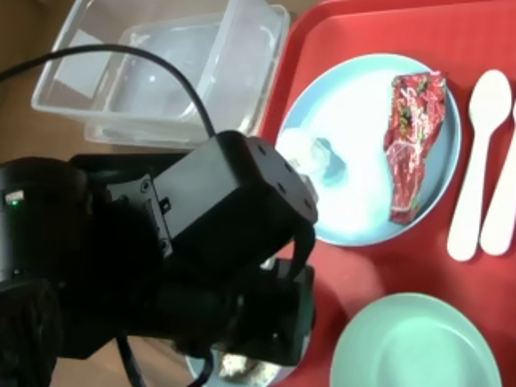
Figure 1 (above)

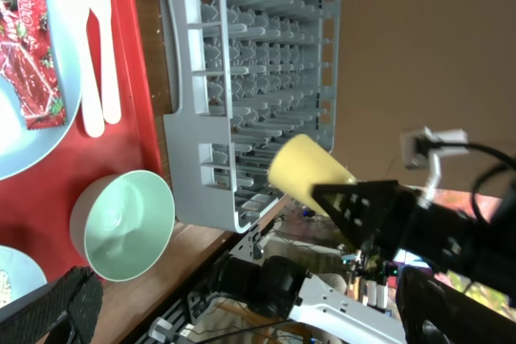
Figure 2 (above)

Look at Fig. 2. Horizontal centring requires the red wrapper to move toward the right.
